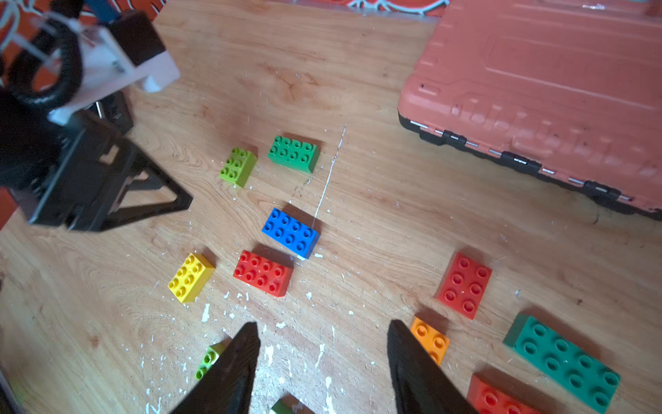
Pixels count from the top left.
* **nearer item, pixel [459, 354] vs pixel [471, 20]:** pixel [459, 354]
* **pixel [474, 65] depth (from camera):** 241 millimetres
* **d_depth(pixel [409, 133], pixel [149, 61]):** 102 millimetres
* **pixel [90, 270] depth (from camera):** 361 millimetres
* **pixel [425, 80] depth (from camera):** 249 millimetres
